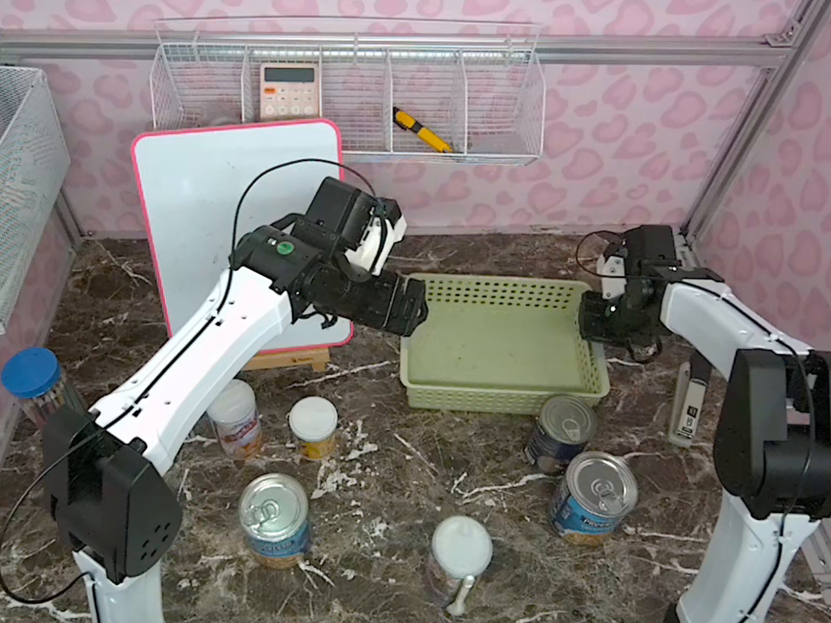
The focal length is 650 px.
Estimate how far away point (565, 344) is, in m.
1.05
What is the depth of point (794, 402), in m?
0.57
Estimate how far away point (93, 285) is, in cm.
116.1
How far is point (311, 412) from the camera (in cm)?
91.4
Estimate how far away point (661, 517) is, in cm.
88.2
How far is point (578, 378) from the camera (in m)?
1.01
